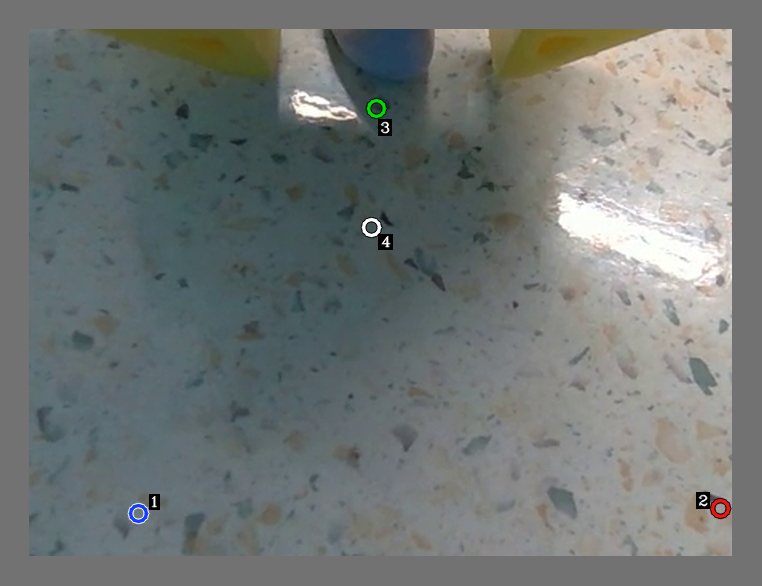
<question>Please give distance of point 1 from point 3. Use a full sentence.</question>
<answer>Going straight from point 1 to point 3 covers 6.3 cm.</answer>
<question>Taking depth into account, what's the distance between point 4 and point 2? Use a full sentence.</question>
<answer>The distance from point 4 to point 2 is 5.8 cm.</answer>
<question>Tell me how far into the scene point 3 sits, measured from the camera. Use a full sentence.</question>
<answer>Point 3 has a depth from the camera of 9.3 cm.</answer>
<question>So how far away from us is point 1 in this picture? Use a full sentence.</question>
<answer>The scene depth at point 1 is 7.4 cm.</answer>
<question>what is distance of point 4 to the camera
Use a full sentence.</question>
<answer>The distance between the lens and point 4 is 8.7 cm.</answer>
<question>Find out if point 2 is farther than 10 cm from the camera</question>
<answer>No.</answer>
